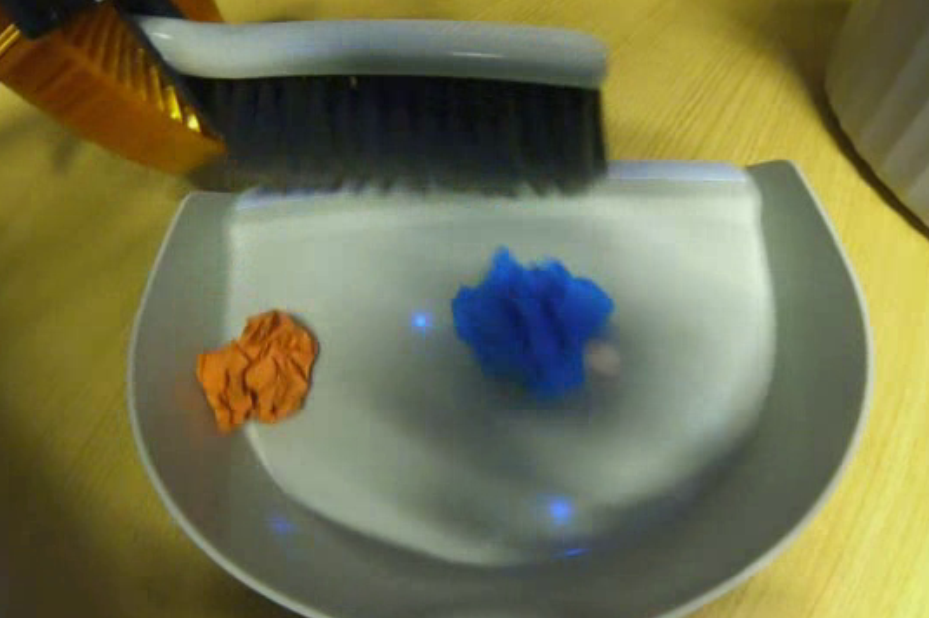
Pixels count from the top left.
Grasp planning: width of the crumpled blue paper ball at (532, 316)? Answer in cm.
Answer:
4.2 centimetres
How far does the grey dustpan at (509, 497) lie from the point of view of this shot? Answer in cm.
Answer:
14.5 centimetres
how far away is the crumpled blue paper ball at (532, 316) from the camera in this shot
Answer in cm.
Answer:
15.5 centimetres
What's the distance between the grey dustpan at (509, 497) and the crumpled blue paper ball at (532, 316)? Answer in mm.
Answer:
57 millimetres
